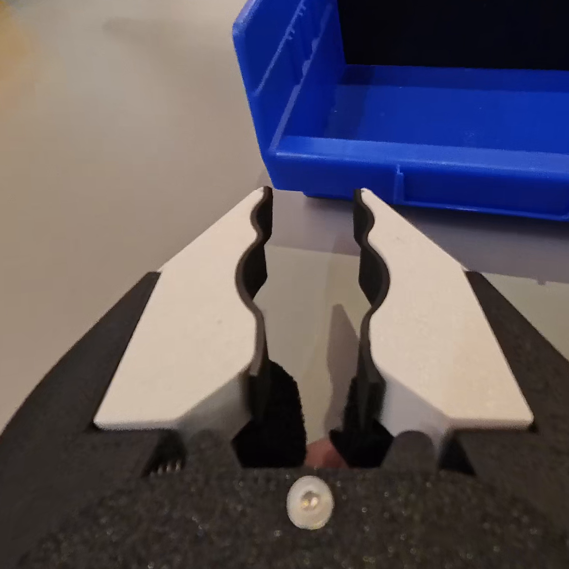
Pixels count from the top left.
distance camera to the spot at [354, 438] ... 16.4cm
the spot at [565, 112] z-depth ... 21.8cm
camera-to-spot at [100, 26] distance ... 37.4cm
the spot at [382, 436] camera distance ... 16.2cm
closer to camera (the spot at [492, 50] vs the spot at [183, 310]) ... The spot at [183, 310]
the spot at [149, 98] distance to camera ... 30.0cm
